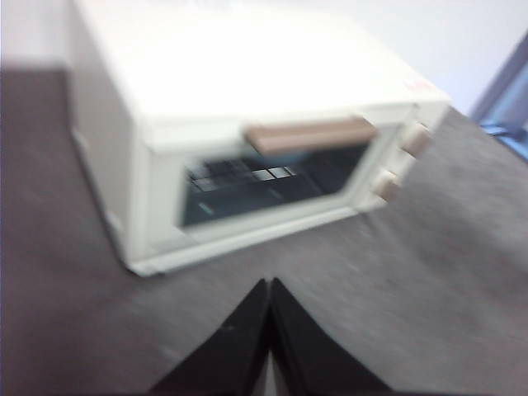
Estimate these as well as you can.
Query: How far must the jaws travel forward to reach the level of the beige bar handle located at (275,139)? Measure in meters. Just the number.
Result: 0.187
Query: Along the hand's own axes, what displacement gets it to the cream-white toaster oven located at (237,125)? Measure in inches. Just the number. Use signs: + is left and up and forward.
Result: [1.1, 0.9, 7.3]
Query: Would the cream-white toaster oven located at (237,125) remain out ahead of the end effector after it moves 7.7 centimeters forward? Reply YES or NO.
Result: YES
